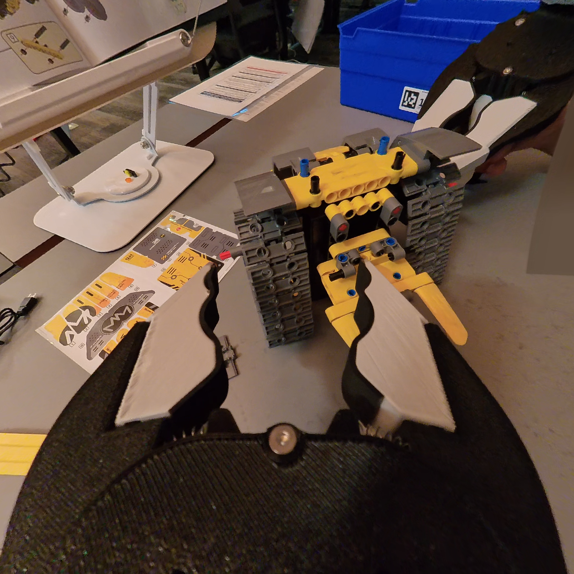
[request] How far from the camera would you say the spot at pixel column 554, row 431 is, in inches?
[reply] 6 inches.
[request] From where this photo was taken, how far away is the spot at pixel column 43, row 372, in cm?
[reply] 21 centimeters.
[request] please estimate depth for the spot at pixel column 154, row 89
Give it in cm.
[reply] 28 centimeters.
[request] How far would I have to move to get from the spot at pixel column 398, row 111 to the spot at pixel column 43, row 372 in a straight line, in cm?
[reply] 57 centimeters.
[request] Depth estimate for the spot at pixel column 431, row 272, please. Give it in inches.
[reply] 8 inches.
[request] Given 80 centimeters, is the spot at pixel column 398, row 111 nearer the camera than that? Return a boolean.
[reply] True
